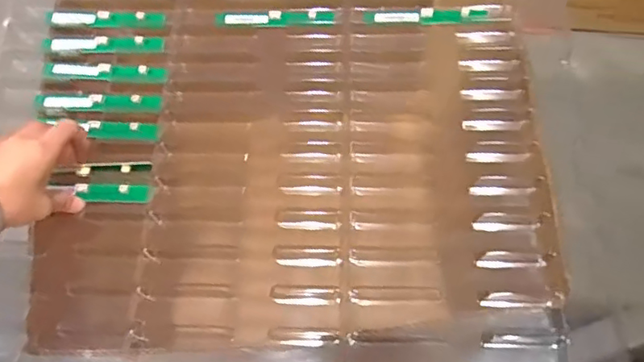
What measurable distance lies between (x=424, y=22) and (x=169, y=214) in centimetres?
35.2

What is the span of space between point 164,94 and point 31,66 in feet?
0.619

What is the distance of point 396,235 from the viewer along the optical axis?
1.800 ft

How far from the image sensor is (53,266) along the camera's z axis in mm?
554

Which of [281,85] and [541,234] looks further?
[281,85]

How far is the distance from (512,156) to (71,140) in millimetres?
436

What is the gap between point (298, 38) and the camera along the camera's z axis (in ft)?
2.085

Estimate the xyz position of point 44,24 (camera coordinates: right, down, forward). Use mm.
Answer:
(-326, -184, 653)

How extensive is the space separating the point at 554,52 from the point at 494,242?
84.5 cm

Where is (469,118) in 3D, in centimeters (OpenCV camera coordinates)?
(15.5, -6.5, 58.7)

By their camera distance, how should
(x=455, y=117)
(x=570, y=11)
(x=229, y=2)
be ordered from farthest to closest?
(x=570, y=11) > (x=229, y=2) > (x=455, y=117)

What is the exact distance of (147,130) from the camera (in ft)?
1.951

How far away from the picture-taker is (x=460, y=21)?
0.634m

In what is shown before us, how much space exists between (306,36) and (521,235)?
31.8 centimetres

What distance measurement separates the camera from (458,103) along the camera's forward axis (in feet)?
1.954

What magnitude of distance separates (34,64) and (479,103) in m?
0.513

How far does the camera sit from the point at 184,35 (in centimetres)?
64.0

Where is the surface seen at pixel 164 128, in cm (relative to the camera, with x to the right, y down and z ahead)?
(-16.5, -5.5, 58.0)

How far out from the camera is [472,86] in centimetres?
60.2

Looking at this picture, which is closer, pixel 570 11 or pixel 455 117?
pixel 455 117

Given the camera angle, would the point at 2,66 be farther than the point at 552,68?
No

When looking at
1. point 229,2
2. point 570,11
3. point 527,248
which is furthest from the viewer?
point 570,11

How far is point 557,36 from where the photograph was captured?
1.239m
